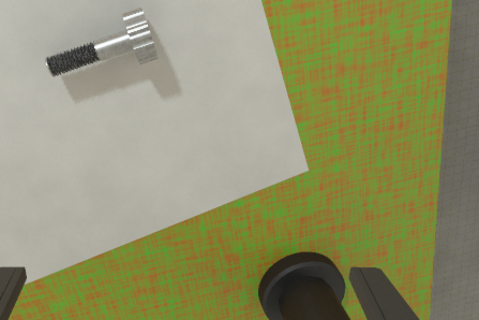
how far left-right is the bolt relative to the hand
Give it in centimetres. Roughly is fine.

left: 6 cm

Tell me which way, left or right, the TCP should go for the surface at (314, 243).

right

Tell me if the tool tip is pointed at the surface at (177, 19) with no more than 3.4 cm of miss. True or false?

true

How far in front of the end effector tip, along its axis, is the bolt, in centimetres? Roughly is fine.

26 cm

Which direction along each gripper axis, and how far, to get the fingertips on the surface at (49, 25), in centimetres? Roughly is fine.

left: 10 cm, up: 2 cm, forward: 28 cm

